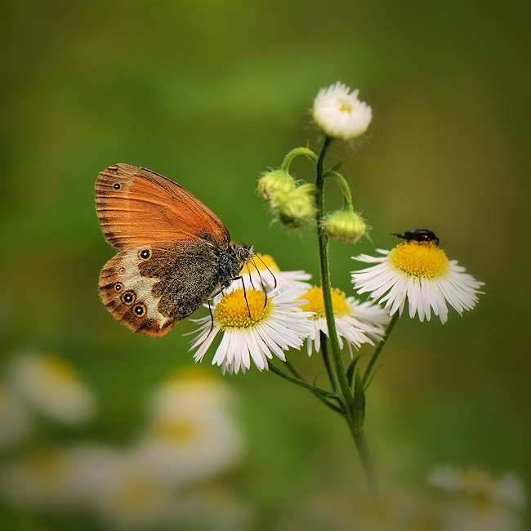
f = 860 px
Need the white daisy flower seen at x=417, y=281's length. (in m) Answer in JSON. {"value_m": 0.016}
Guess how far the brown butterfly is from the lens. (in m) Answer in JSON. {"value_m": 0.120}
Give the depth of the plant stem seen at x=332, y=330 relative to the camera. (in m) Answer in JSON. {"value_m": 0.093}
